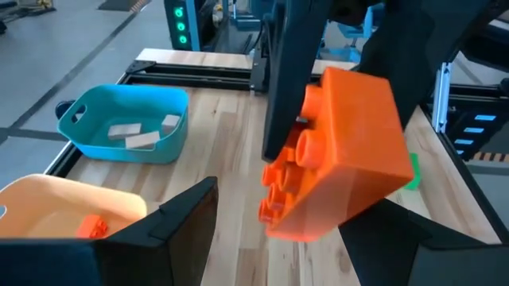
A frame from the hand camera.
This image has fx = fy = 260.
If I jog the gripper right, will it be heading toward the orange bin at <53, 207>? Answer yes or no.

no

The red-orange studded plastic block at <342, 165> is the target. Does the orange bin at <53, 207> need to go farther from the camera or closer to it to reach it? Answer with one word.

closer

Which direction, right or left, gets the orange bin at <53, 207> over to the red-orange studded plastic block at <342, 165>?

right

